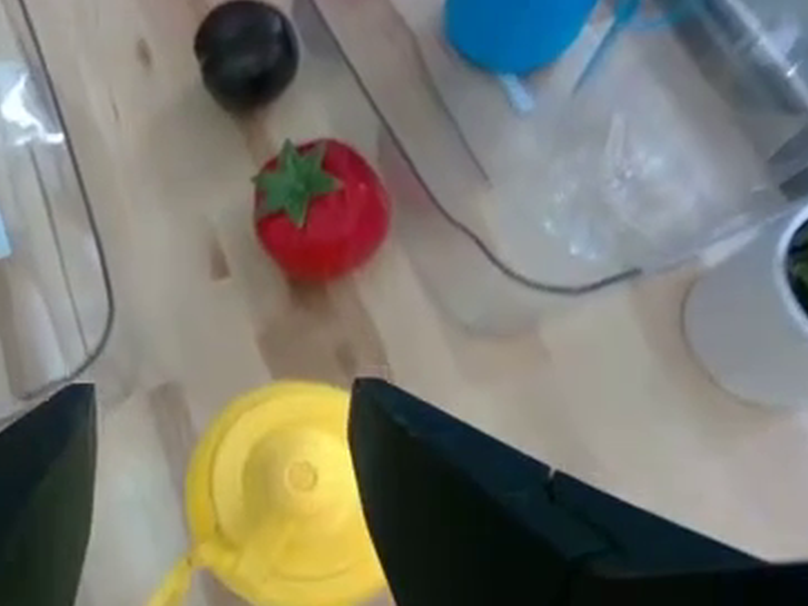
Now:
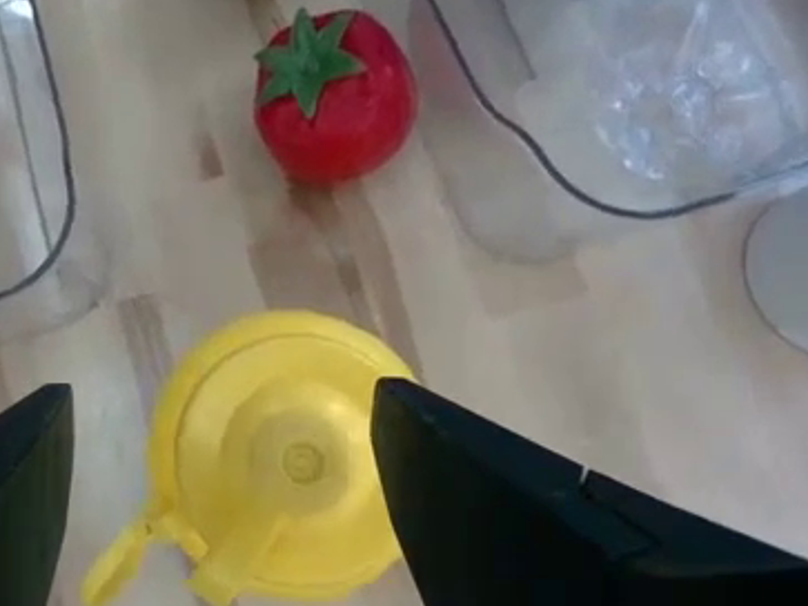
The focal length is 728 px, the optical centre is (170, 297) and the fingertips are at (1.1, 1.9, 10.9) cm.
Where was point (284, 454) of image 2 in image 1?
[289, 471]
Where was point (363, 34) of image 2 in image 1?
[338, 158]
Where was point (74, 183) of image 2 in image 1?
[113, 293]
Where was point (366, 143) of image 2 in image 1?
[350, 245]
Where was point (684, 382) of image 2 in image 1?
[643, 432]
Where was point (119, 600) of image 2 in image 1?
out of view
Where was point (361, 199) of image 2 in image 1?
[351, 292]
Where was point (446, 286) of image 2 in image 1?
[431, 361]
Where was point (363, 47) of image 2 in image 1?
[340, 169]
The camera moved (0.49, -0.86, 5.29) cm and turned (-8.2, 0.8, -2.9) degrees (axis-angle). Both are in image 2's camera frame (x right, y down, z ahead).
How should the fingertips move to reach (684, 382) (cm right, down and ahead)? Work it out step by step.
Match in image 1: (643, 432)
Lens distortion: small
With the camera's turn undone = (643, 432) rotated by (8.2, -0.8, 2.9) degrees = (616, 348)
Parallax in x = 616 - 684 = -68 px
Pixels from centre = 616 - 170 = 446 px
Depth = (focal length * move right - pixels from centre * move ahead) / parallax = (728 * 0.49 - 446 * 5.29) / (-68) = (356.72 - 2359.34) / (-68) = -2002.62 / (-68) = 29.5 cm
Right of the camera: about 21.2 cm
Down from the camera: about 3.5 cm
Offset = (right, down, depth) - fingertips = (21.2, 3.5, 29.5) - (1.1, 1.9, 10.9) = (20.1, 1.6, 18.6) cm
If I closed now, would that point be between the fingertips? no
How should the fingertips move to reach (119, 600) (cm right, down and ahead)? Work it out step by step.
Match in image 1: out of view, so can't triangulate
Depth: about 30.3 cm
Right of the camera = (x - centre x) * depth / focal length = (119 - 170) * 30.3 / 728 = -2.1 cm
Down from the camera = (y - centre y) * depth / focal length = (600 - 297) * 30.3 / 728 = 12.6 cm
Offset = (right, down, depth) - fingertips = (-2.1, 12.6, 30.3) - (1.1, 1.9, 10.9) = (-3.2, 10.7, 19.4) cm
If I closed now, would that point be between the fingertips? no
